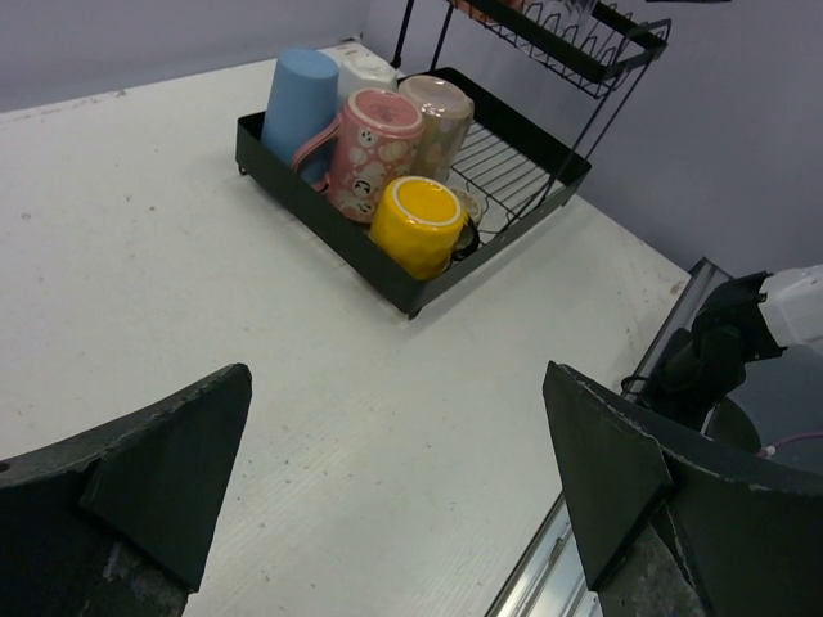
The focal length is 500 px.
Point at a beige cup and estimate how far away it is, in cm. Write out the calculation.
Position in the image: (446, 108)
Edge pixels: (433, 77), (447, 175)
Size in pixels = sqrt((447 - 433)^2 + (175 - 77)^2) = 99 px
Physical size ≈ 11.1 cm
Distance = focal length * physical size / size in pixels = 500 * 11.1 / 99 = 56.1 cm
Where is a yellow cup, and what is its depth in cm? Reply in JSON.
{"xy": [418, 221], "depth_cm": 46.0}
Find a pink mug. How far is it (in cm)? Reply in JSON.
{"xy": [378, 127], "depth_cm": 47.7}
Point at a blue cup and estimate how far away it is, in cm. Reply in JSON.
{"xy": [301, 109], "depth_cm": 49.9}
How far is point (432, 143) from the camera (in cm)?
56.1
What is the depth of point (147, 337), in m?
0.43
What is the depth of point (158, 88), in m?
0.66
